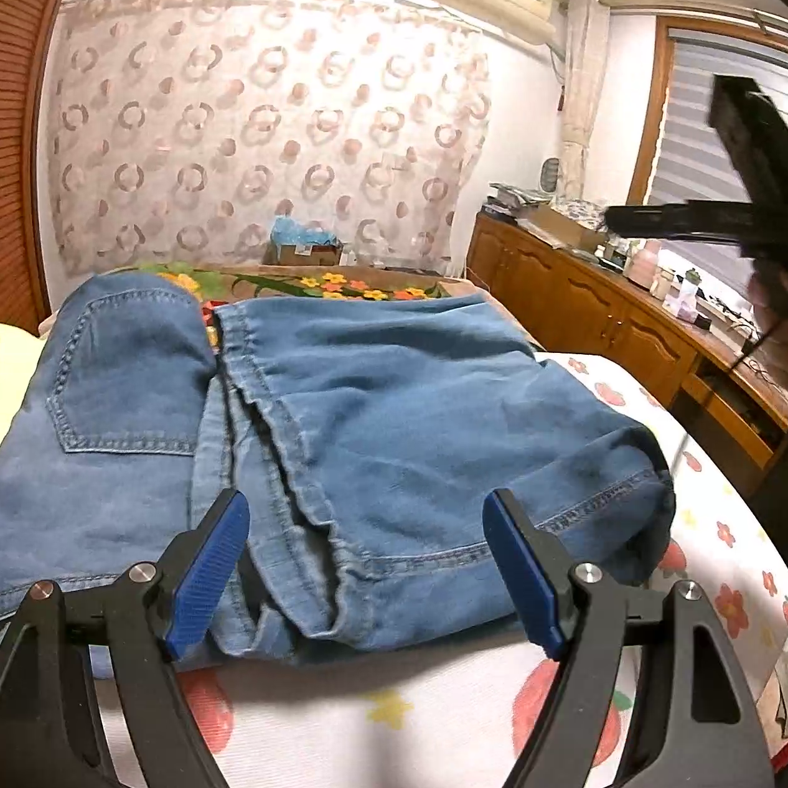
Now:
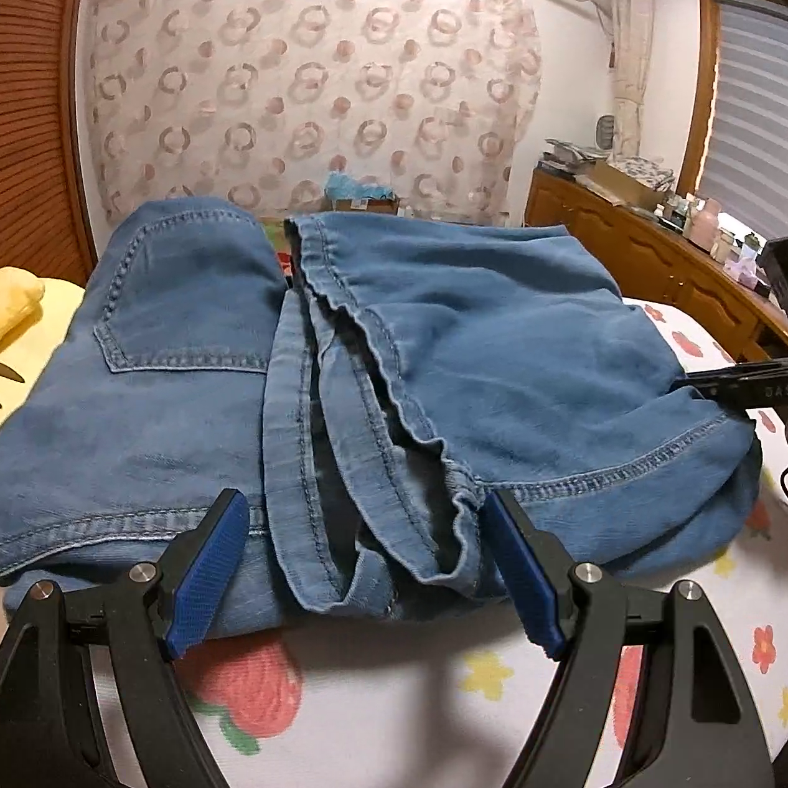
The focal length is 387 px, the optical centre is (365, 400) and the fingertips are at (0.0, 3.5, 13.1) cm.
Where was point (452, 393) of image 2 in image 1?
[353, 474]
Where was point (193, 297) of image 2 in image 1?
[133, 378]
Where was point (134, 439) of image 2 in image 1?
[87, 514]
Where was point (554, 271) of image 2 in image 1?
[465, 340]
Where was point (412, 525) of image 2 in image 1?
[308, 590]
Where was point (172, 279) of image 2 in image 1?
[114, 358]
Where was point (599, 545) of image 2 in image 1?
[481, 609]
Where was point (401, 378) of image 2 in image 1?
[304, 466]
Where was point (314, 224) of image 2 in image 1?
[237, 314]
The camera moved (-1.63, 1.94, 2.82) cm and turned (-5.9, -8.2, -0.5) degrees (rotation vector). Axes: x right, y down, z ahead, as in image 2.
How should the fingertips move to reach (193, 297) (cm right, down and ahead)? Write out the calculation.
Same point in image 1: (133, 378)
Lens distortion: too large to triangulate
Depth by eye ≈ 18.8 cm
Right of the camera ≈ -9.3 cm
Down from the camera ≈ -5.6 cm
Offset = (right, down, depth) − fingertips = (-9.3, -5.6, 18.8) − (0.0, 3.5, 13.1) = (-9.3, -9.1, 5.7) cm
Is that point where the fingertips would close? no
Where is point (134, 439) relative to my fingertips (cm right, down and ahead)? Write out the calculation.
Same point in image 1: (87, 514)
Lens distortion: too large to triangulate
Depth by eye ≈ 11.5 cm
Right of the camera ≈ -7.9 cm
Down from the camera ≈ 1.3 cm
Offset = (right, down, depth) − fingertips = (-7.9, 1.3, 11.5) − (0.0, 3.5, 13.1) = (-7.9, -2.2, -1.6) cm
Is that point where the fingertips would close? no
